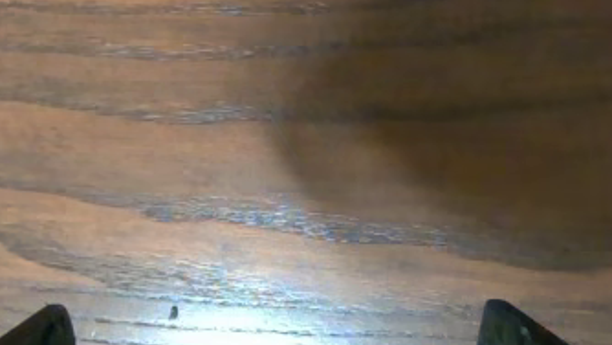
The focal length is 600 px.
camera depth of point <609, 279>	0.142 m
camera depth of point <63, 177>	0.163 m
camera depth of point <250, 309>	0.157 m
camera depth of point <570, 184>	0.142 m
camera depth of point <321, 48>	0.149 m
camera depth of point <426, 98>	0.146 m
